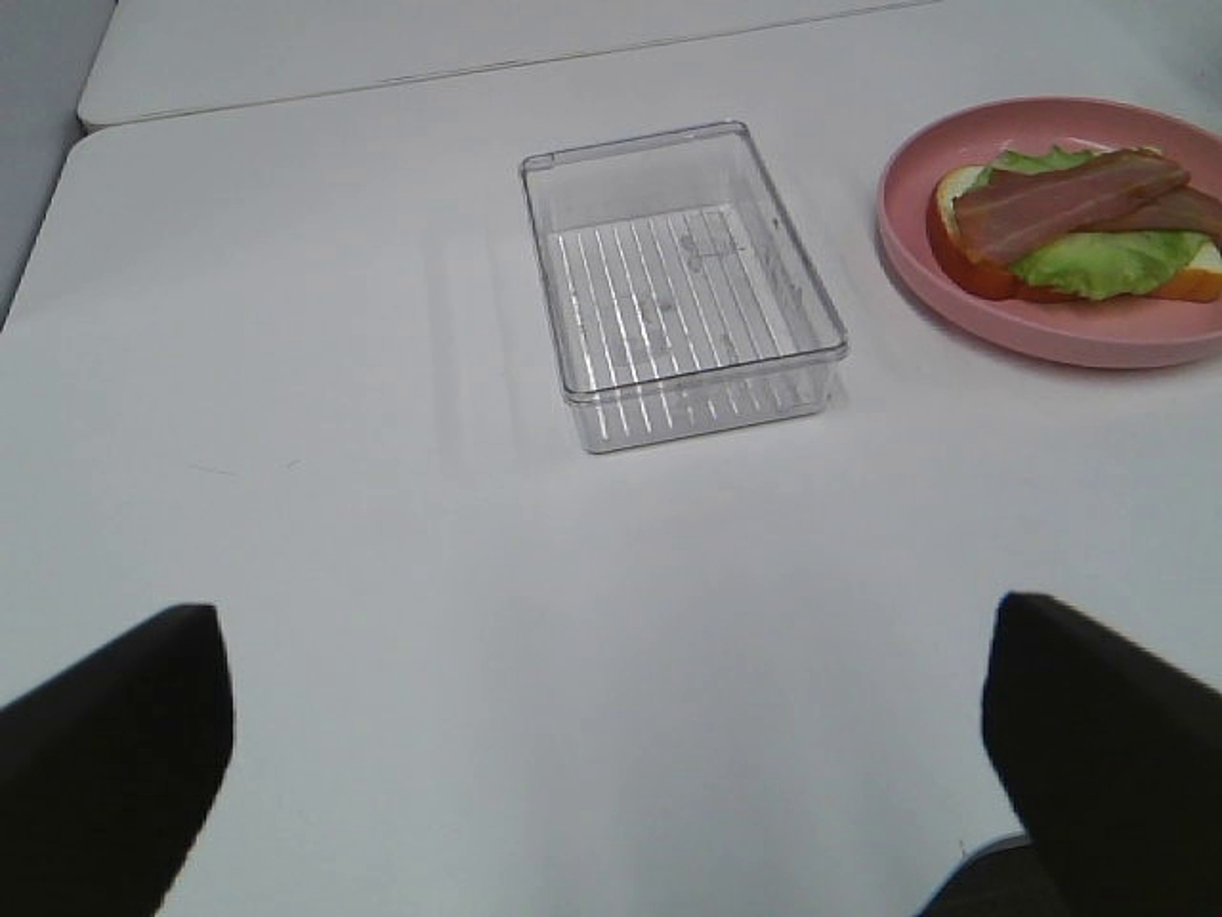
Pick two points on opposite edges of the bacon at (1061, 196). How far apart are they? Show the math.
Physical size ≈ 11.8 cm
Opposite edges: (961, 239), (1158, 156)
Size in pixels = √((1158 - 961)² + (239 - 156)²) = 214 px
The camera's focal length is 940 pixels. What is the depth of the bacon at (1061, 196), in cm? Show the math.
Distance from the camera = focal length · physical size / size in pixels = 940 · 11.8 / 214 = 51.8 cm
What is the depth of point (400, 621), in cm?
40.8
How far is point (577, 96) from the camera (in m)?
0.667
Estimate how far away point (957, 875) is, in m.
0.329
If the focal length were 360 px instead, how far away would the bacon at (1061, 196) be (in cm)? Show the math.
Distance from the camera = focal length · physical size / size in pixels = 360 · 11.8 / 214 = 19.9 cm
